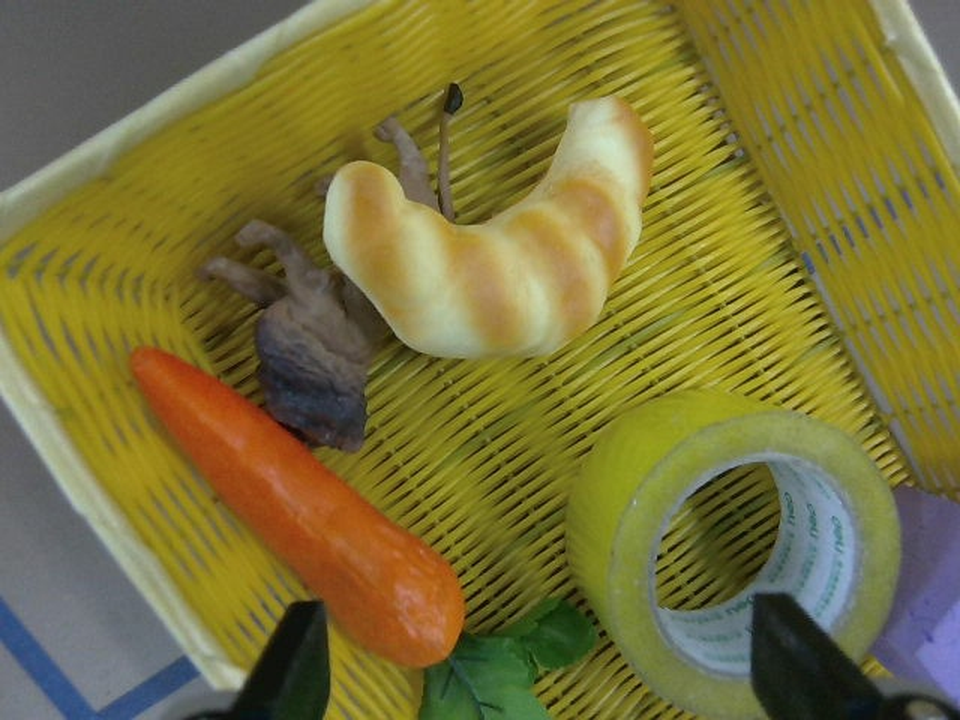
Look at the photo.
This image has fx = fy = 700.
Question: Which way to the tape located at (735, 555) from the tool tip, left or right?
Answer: Right, judging by the image.

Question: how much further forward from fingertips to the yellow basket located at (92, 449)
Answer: I'd say 4.1 cm.

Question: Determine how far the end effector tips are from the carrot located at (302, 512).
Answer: Looks like 10.2 cm.

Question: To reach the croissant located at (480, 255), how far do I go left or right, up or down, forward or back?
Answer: Approximately 1.3 cm to the left, 8.3 cm up and 6.7 cm forward.

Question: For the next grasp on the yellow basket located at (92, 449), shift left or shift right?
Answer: Easy: left.

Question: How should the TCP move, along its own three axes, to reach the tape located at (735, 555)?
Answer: Using the gripper's own axes, the move from the fingertips to the tape located at (735, 555) is 9.9 cm to the right, 4.5 cm down and 14.4 cm forward.

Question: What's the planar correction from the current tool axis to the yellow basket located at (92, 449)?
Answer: The in-plane displacement from the gripper axis to the yellow basket located at (92, 449) amounts to 12.3 cm to the left and 2.8 cm up.

